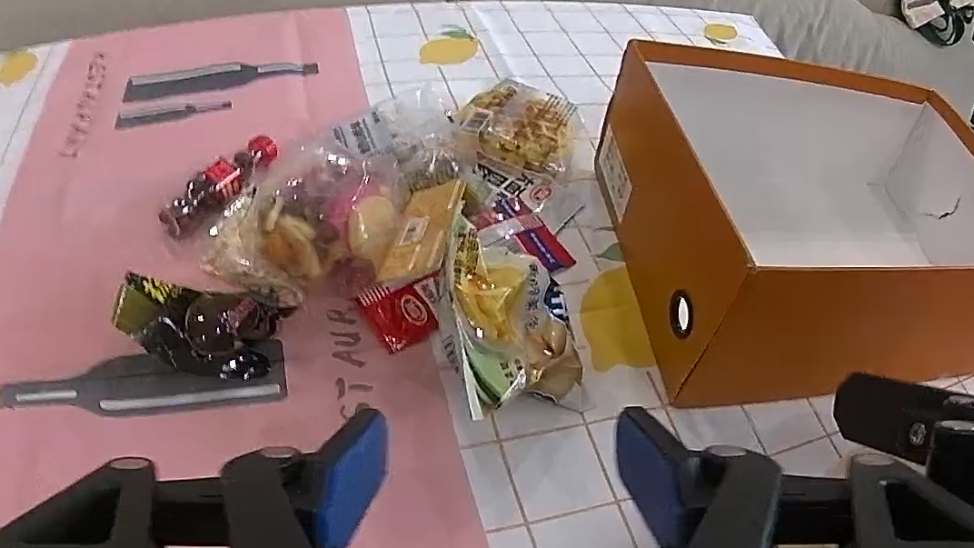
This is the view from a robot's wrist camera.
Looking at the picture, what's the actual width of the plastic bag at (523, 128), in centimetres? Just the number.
9.1
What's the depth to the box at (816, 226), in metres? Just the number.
0.507
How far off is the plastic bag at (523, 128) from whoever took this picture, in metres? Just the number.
0.484
